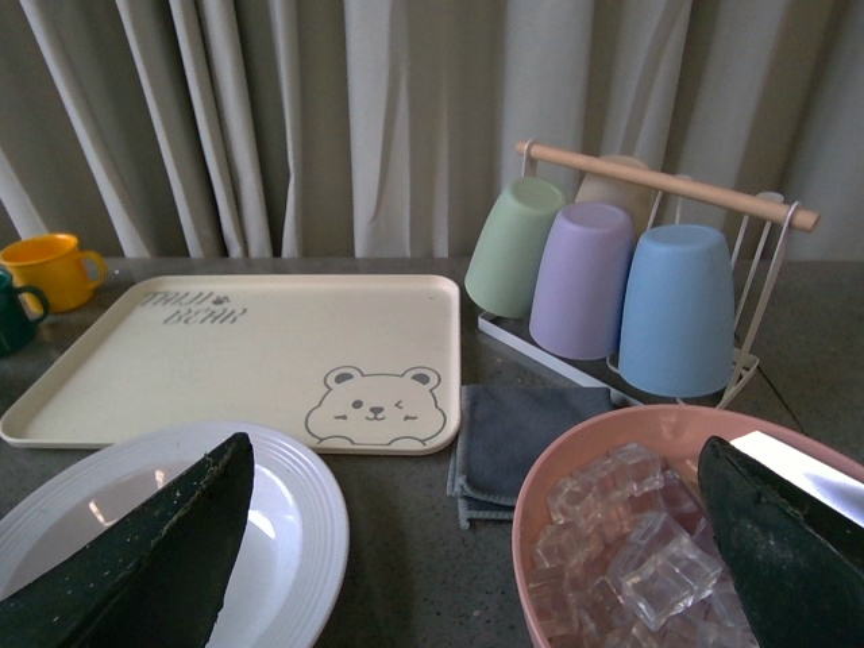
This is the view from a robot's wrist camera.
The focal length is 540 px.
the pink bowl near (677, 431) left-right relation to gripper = right
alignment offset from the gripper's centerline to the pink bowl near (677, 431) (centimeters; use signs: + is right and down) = 13.1, 13.3
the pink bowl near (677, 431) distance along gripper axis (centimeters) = 16.0
